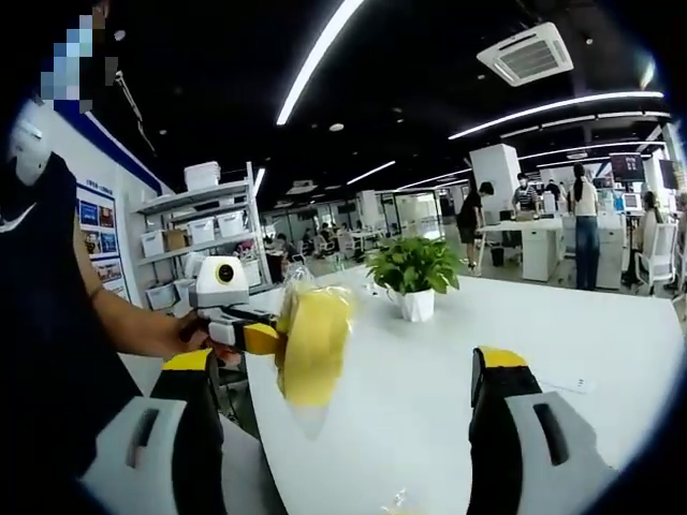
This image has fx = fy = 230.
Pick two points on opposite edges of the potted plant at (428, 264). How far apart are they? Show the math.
Physical span ≈ 25.1 cm
Edge pixels: (395, 291), (448, 248)
Span in the image = √((448 - 395)² + (291 - 248)²) = 68 px
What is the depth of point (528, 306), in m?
0.66
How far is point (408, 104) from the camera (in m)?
2.60
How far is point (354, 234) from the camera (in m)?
5.86
